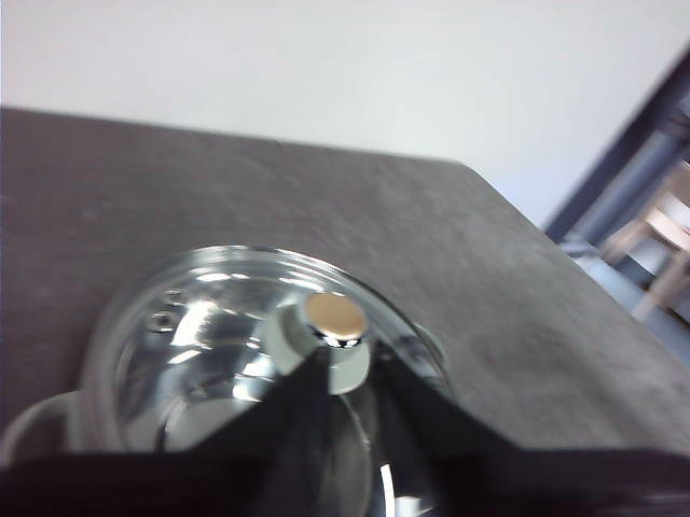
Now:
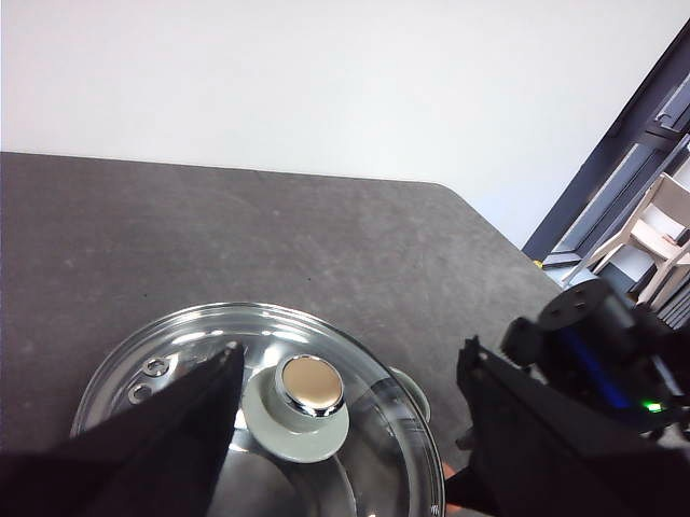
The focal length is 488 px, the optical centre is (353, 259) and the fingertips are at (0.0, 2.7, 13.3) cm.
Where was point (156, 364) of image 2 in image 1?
[174, 299]
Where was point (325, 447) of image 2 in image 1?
[343, 382]
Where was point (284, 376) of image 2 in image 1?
[307, 308]
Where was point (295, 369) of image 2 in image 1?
[319, 304]
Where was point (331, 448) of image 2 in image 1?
[350, 384]
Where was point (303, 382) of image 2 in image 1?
[326, 315]
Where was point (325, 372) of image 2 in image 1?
[349, 308]
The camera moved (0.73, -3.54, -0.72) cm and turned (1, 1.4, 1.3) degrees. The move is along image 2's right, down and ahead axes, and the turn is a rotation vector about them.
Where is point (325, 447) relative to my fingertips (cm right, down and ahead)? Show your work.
Same point in image 1: (343, 382)
Lens distortion: small
Without the rotation = (343, 382) rotated by (-1, -1.4, -1.3) degrees = (334, 392)
Parallax in y = 392 - 447 = -55 px
Pixels from centre = 392 - 259 = 133 px
Depth = (focal length * move down - pixels from centre * move ahead) / parallax = (488 * (-3.54) - 133 * (-0.72)) / (-55) = (-1727.52 - (-95.76)) / (-55) = -1631.76 / (-55) = 29.7 cm
Right of the camera = (x - centre x) * depth / focal length = (325 - 353) * 29.7 / 488 = -1.7 cm
Down from the camera = (y - centre y) * depth / focal length = (447 - 259) * 29.7 / 488 = 11.4 cm
From the fingertips = (right, down, depth) - fingertips = (-1.7, 11.4, 29.7) - (0.0, 2.7, 13.3) = (-1.7, 8.7, 16.4) cm
Would the fingertips close on that exact spot? no
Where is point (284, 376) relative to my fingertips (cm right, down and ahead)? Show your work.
Same point in image 1: (307, 308)
Lens distortion: small
Without the rotation = (307, 308) rotated by (-1, -1.4, -1.3) degrees = (296, 318)
Parallax in y = 318 - 376 = -58 px
Pixels from centre = 318 - 259 = 59 px
Depth = (focal length * move down - pixels from centre * move ahead) / parallax = (488 * (-3.54) - 59 * (-0.72)) / (-58) = (-1727.52 - (-42.48)) / (-58) = -1685.04 / (-58) = 29.1 cm
Right of the camera = (x - centre x) * depth / focal length = (284 - 353) * 29.1 / 488 = -4.1 cm
Down from the camera = (y - centre y) * depth / focal length = (376 - 259) * 29.1 / 488 = 7.0 cm
From the fingertips = (right, down, depth) - fingertips = (-4.1, 7.0, 29.1) - (0.0, 2.7, 13.3) = (-4.1, 4.3, 15.8) cm
Would the fingertips close on that exact spot? no
